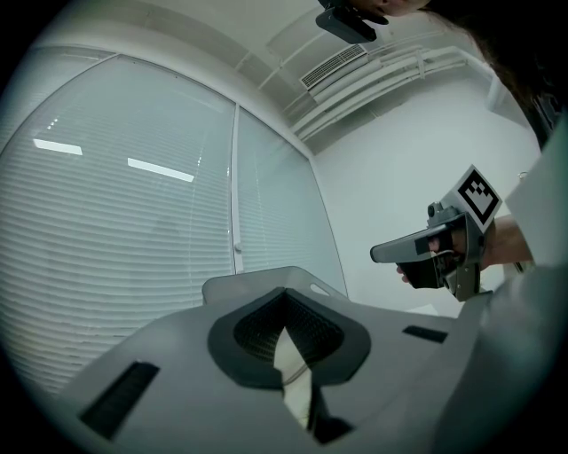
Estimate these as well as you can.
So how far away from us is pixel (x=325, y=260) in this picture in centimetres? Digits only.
103.3
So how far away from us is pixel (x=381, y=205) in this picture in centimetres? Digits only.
111.0
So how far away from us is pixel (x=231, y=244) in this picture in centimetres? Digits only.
52.2
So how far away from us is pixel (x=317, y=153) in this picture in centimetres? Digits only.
177.0
